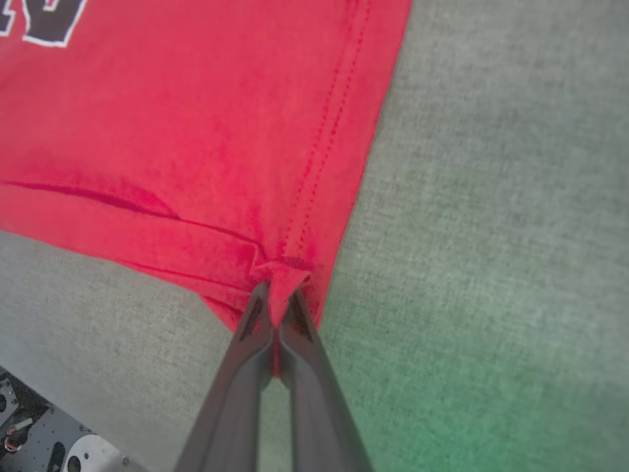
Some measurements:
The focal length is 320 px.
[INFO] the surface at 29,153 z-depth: 0.123 m
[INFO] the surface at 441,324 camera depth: 0.090 m
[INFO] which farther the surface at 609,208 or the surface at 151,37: The surface at 151,37
